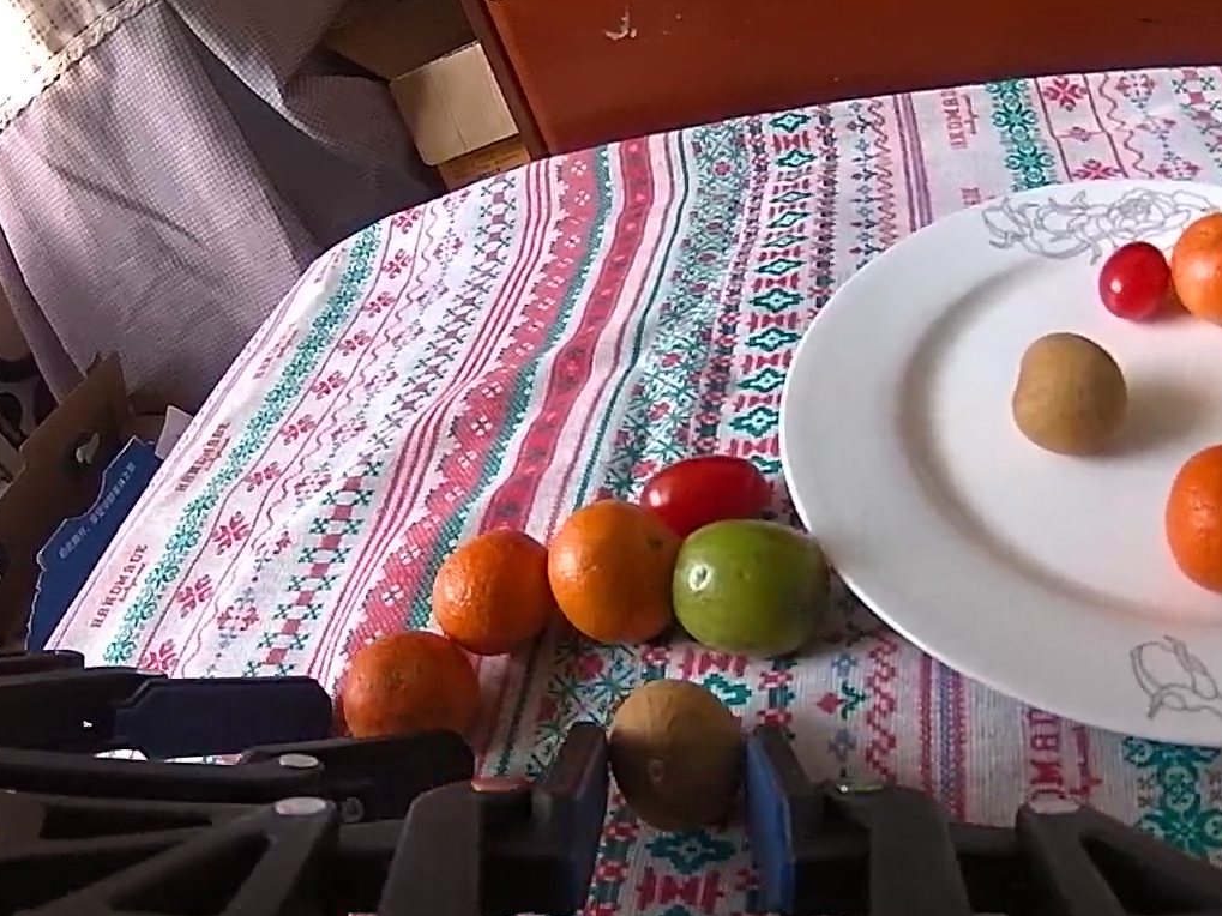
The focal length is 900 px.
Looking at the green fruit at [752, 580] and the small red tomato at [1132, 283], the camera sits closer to the green fruit.
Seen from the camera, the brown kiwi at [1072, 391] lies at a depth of seven inches.
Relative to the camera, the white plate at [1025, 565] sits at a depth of seven inches.
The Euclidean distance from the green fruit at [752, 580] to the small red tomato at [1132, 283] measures five inches.
